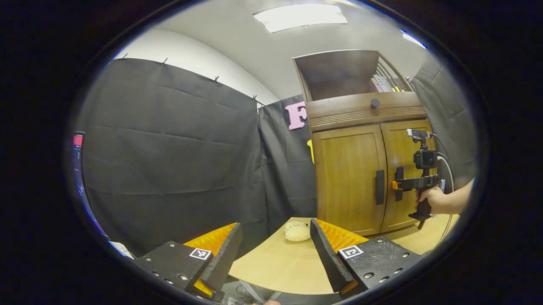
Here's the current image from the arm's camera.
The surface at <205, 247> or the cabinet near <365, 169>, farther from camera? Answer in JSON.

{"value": "cabinet near <365, 169>"}

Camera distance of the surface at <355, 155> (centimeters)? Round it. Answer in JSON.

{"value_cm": 27}

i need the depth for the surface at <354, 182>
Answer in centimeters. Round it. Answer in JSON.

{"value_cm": 27}

